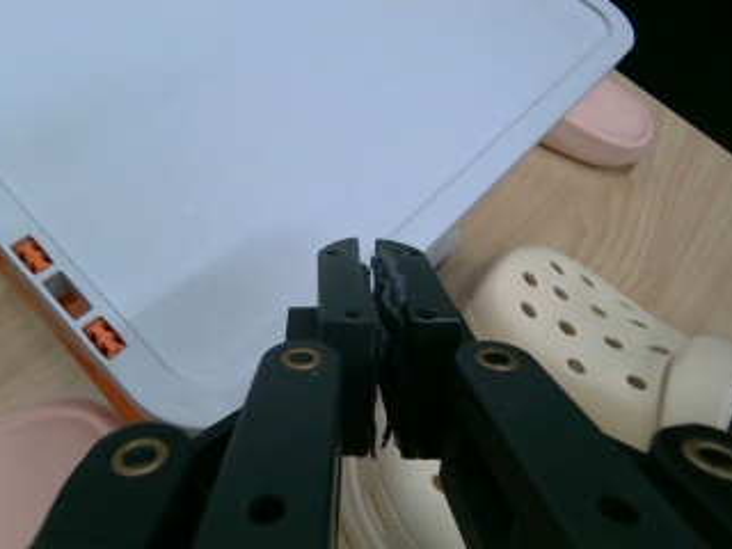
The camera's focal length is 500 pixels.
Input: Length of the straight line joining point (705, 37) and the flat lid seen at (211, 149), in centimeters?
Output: roughly 67.3 centimeters
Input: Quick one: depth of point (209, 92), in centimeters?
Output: roughly 14.5 centimeters
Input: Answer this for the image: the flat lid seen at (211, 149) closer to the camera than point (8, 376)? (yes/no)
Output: yes
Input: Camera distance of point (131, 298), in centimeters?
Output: roughly 11.0 centimeters
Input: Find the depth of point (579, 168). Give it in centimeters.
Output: roughly 43.8 centimeters
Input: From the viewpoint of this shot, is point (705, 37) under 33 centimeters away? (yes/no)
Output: no
